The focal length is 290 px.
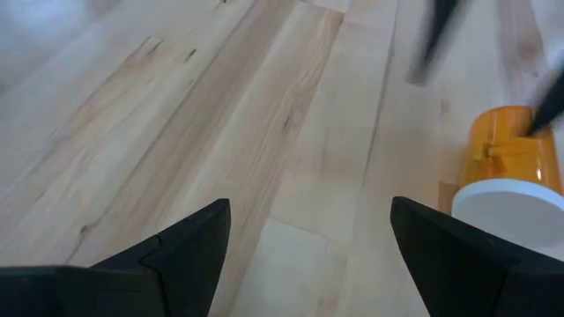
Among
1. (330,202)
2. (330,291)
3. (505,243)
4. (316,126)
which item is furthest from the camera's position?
(316,126)

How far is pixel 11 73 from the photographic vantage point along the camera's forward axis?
0.592 feet

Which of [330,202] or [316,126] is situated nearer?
[330,202]

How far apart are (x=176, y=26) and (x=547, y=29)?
33.9cm

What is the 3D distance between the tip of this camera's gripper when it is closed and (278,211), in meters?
0.04

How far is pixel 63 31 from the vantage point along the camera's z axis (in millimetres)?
206

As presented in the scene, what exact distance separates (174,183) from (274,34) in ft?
0.47

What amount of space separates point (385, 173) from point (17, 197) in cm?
19.4

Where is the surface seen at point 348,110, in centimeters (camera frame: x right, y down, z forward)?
(4.3, -3.4, 19.1)

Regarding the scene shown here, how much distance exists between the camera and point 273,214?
14.8cm

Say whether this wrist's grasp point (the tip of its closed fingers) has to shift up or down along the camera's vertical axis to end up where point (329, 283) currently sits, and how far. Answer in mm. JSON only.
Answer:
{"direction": "down", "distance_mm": 38}

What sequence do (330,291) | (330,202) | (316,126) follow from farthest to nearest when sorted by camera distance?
(316,126) > (330,202) > (330,291)

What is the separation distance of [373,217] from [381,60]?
5.24 inches

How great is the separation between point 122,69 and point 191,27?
6.4cm

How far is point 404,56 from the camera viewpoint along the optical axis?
228 mm

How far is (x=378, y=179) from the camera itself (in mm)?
165

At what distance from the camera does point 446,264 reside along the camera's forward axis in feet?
0.25

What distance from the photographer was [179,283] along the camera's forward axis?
6.7 cm

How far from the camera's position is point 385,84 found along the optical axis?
0.21 m

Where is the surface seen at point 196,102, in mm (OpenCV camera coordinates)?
(-56, -38, 182)

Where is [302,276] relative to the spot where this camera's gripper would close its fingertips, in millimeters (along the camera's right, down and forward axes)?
(-2, 35, 24)

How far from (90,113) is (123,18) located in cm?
9.7

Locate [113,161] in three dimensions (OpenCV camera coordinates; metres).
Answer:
(-0.094, 0.000, 0.155)

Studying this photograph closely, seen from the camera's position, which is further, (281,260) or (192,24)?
(192,24)

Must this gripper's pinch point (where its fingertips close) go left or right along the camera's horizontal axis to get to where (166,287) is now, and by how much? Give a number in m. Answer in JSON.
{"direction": "left", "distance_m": 0.036}

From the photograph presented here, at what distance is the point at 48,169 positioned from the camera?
149mm

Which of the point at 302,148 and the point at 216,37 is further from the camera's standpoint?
the point at 216,37
